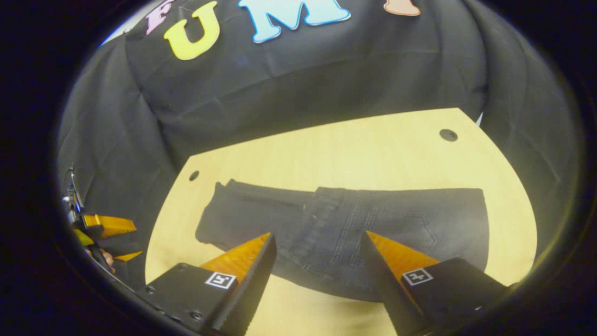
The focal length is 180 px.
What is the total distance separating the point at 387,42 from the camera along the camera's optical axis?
33.5 centimetres

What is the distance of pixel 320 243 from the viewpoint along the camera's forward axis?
9.20 inches

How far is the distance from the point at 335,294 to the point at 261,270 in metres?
0.16

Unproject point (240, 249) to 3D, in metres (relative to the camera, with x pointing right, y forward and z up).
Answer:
(-0.045, 0.112, -0.069)

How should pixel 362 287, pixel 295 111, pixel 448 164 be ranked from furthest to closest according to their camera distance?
pixel 295 111
pixel 448 164
pixel 362 287

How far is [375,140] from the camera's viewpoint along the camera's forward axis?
38.3 cm

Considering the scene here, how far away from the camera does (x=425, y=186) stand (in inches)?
10.18

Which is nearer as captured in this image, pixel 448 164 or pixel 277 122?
pixel 448 164

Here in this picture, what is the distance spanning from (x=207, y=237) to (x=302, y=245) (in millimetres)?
241

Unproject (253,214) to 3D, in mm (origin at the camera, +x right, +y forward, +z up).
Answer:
(-90, 326, -103)

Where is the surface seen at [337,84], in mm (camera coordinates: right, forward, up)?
(119, 485, 299)

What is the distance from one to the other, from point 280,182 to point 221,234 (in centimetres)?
18.9

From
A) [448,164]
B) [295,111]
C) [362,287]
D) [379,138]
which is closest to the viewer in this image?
[362,287]

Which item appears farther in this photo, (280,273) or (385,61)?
(385,61)

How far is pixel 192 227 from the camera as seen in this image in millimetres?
376

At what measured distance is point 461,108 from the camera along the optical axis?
0.41 meters

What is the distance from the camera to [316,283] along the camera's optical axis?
0.19 metres

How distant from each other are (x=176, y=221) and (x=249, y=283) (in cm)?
50.1

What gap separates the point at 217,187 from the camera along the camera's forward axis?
43.5 cm

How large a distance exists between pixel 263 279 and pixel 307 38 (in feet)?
2.00

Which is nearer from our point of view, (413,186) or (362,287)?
(362,287)

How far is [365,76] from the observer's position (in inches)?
17.56

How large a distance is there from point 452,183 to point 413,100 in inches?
15.16
